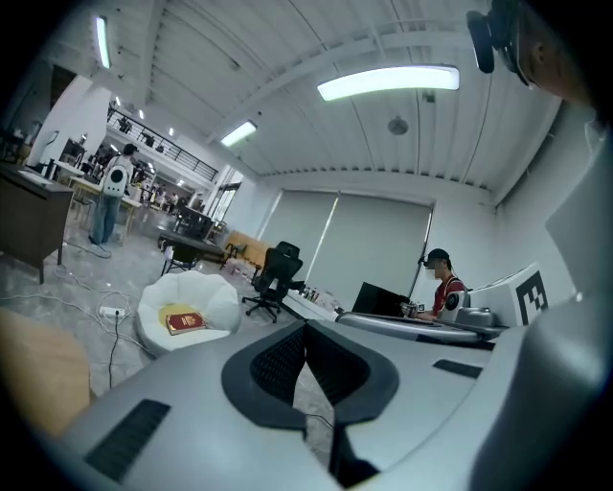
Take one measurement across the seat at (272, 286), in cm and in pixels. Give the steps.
True size ~ 51.5 cm
Edge pixels: (255, 278), (287, 293)
Apparent size = sqrt((287 - 255)**2 + (293 - 278)**2) = 35 px
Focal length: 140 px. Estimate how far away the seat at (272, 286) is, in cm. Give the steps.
Distance from the camera = focal length * true size / apparent size = 140 * 51.5 / 35 = 206.0 cm
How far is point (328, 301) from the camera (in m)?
2.292
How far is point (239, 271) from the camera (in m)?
3.160
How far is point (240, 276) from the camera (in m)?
3.096
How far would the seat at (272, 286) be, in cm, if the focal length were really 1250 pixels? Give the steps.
Distance from the camera = focal length * true size / apparent size = 1250 * 51.5 / 35 = 1839.3 cm
